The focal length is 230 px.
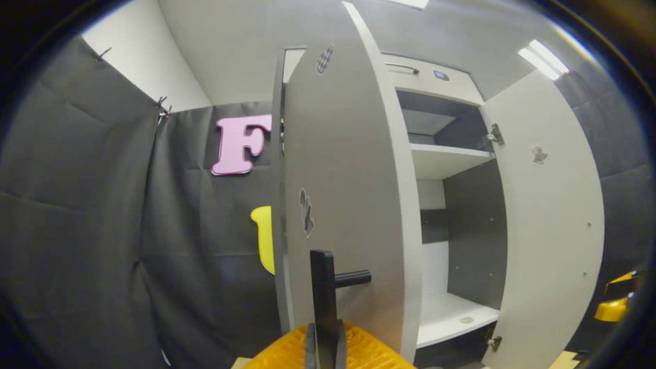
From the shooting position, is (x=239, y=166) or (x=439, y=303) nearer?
(x=439, y=303)

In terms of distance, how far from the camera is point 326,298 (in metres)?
0.109

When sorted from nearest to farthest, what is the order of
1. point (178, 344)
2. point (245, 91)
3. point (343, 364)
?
point (343, 364)
point (178, 344)
point (245, 91)

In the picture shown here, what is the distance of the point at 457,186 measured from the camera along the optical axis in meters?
0.378

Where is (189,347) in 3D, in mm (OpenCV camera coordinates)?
(-389, 497, 361)

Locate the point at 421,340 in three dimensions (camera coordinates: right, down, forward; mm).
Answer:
(127, 223, 201)

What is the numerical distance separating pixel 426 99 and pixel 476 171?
0.159 meters

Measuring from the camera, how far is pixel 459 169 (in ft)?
1.139

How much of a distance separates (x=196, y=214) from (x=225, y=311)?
285mm

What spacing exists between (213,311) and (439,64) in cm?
77.3

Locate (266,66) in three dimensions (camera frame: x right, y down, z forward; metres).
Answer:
(-0.371, -0.872, 1.197)

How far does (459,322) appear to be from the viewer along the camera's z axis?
22.9 centimetres

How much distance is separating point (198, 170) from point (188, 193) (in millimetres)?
69

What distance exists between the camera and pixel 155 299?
376mm

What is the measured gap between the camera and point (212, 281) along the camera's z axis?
17.13 inches

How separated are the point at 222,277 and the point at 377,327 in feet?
1.554

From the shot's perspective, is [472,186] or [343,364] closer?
[343,364]

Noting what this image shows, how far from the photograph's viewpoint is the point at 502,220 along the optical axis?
0.254m

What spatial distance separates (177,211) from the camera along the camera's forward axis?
451mm

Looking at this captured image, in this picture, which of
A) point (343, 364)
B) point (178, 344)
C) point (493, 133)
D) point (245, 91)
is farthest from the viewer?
point (245, 91)

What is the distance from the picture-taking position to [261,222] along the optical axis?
19.13 inches

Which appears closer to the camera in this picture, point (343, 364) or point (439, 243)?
point (343, 364)

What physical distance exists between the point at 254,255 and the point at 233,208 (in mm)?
136
